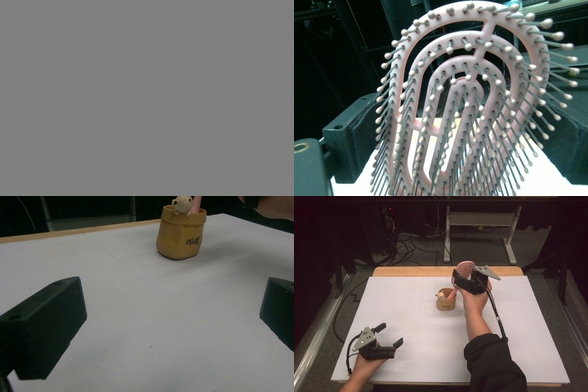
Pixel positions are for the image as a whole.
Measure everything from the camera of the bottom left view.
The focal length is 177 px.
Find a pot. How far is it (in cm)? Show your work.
Location: (179, 238)
Edge pixels: (176, 259), (184, 214)
Size in the image = √((184 - 176)² + (259 - 214)²) = 46 px
Actual size ≈ 7.2 cm
Depth = focal length · actual size / size in the image = 177 · 7.2 / 46 = 27.7 cm
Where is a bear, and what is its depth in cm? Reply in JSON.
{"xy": [183, 203], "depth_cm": 25.6}
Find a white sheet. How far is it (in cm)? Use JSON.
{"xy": [173, 297], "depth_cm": 22.3}
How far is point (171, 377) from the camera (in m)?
0.138
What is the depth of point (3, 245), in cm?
29.9
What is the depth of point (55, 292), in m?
0.067
